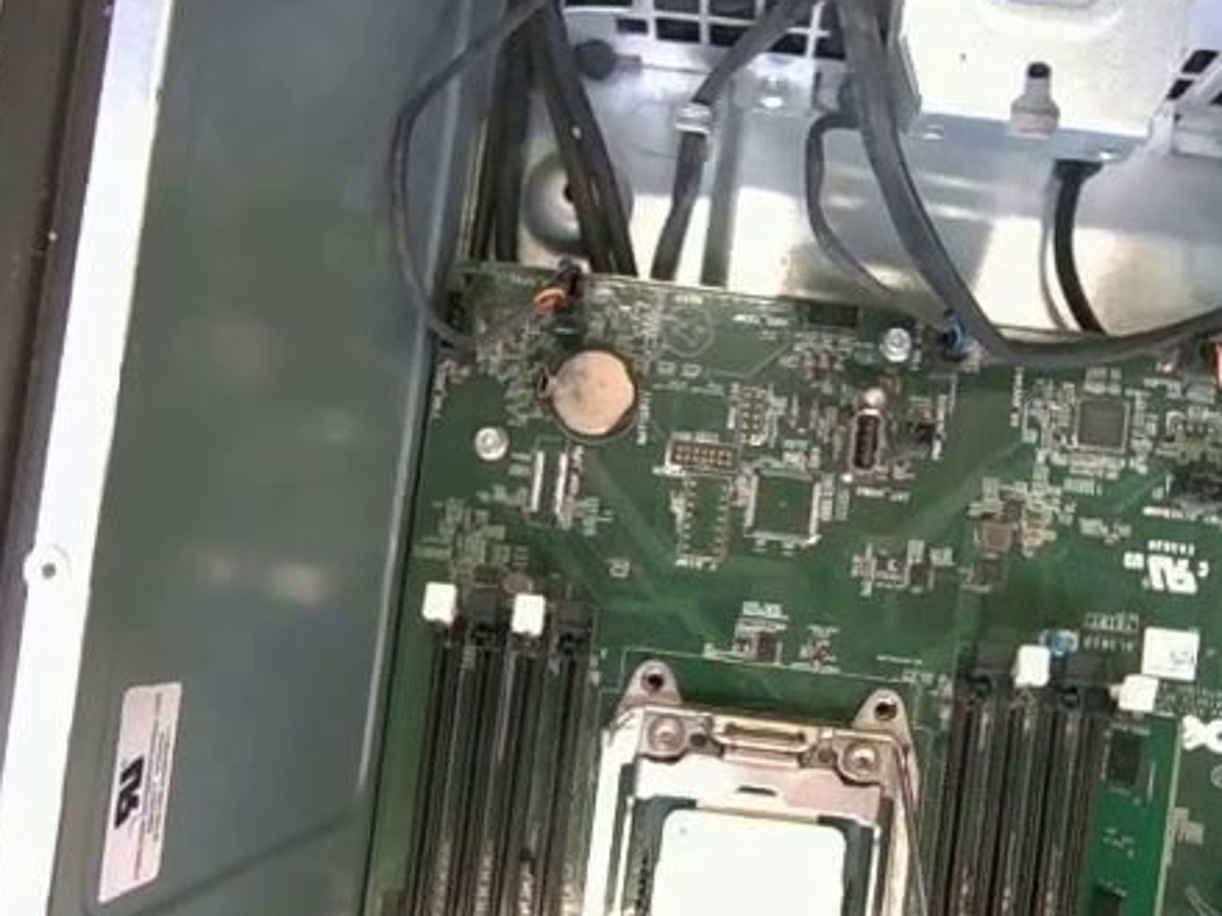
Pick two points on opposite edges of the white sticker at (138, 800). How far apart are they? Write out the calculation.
Physical size ≈ 3.0 cm
Edge pixels: (126, 895), (153, 685)
Apparent size = √((153 - 126)² + (895 - 685)²) = 212 px
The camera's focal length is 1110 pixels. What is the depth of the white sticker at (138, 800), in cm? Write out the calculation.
Depth = focal length × physical size / apparent size = 1110 × 3.0 / 212 = 15.7 cm
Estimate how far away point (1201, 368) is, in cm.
26.6
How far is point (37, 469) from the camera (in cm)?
11.9
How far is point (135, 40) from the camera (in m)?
0.120
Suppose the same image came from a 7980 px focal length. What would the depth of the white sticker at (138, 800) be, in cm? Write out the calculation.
Depth = focal length × physical size / apparent size = 7980 × 3.0 / 212 = 112.9 cm
